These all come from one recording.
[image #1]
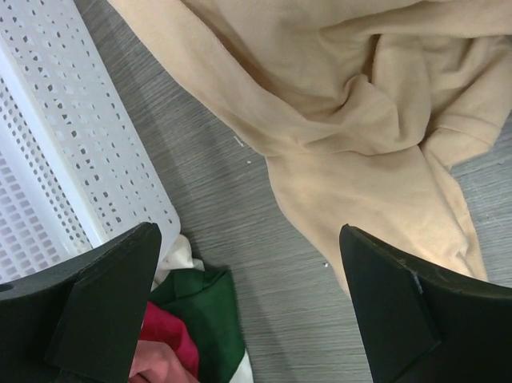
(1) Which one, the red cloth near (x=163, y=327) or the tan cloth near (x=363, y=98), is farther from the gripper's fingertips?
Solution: red cloth
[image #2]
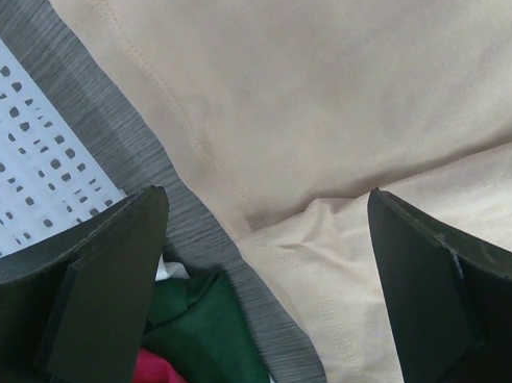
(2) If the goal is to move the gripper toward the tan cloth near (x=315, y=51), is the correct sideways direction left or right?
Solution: right
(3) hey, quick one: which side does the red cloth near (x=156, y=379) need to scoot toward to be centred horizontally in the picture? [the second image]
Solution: right
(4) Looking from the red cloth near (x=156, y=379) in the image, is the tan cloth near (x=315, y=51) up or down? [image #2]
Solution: up
